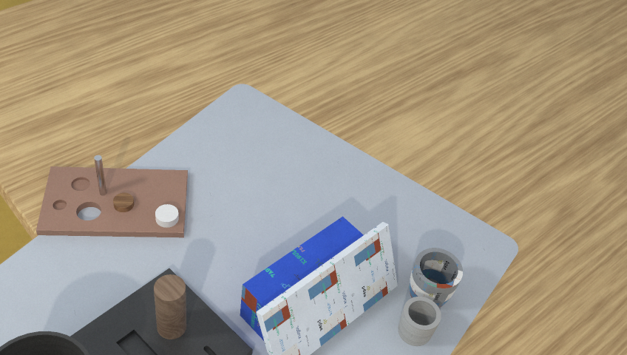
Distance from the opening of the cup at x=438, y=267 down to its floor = 1.6 inches
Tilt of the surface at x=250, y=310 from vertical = 0 degrees
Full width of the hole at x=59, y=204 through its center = 0.5 inches
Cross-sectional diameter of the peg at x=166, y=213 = 0.9 inches
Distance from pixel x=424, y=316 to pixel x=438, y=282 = 2.0 inches
